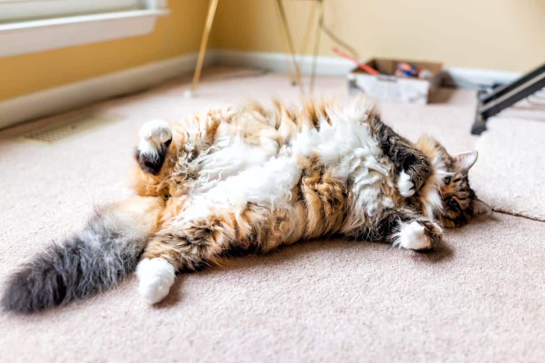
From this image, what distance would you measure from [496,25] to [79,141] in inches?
113

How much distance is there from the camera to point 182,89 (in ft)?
9.96

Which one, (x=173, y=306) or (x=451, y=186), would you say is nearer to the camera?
(x=173, y=306)

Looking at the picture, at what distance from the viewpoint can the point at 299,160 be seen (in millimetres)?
1352

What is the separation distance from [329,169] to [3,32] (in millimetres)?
1741

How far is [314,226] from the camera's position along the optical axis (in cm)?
131

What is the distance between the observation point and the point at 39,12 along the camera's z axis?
235 centimetres

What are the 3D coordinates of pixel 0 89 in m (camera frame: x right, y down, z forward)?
(-1.40, -0.48, 2.13)

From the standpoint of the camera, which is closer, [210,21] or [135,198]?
[135,198]

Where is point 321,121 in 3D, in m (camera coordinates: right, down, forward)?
(0.17, -0.21, 1.45)

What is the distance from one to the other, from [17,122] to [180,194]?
148cm

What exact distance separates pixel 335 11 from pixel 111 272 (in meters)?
2.88

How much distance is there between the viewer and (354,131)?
1.41m

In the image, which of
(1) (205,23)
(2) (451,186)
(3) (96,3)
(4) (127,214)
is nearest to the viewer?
(4) (127,214)

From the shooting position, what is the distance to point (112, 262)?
3.68 feet

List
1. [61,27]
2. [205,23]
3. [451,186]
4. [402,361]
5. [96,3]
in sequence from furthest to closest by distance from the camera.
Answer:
[205,23] > [96,3] > [61,27] > [451,186] > [402,361]

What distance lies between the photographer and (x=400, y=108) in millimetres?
2711

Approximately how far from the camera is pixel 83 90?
2607mm

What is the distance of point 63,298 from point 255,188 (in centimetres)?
59

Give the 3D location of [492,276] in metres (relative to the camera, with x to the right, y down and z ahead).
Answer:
(0.65, 0.28, 1.22)

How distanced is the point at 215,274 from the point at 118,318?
29 cm

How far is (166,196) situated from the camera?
1.34m

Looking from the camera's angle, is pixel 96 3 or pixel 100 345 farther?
pixel 96 3
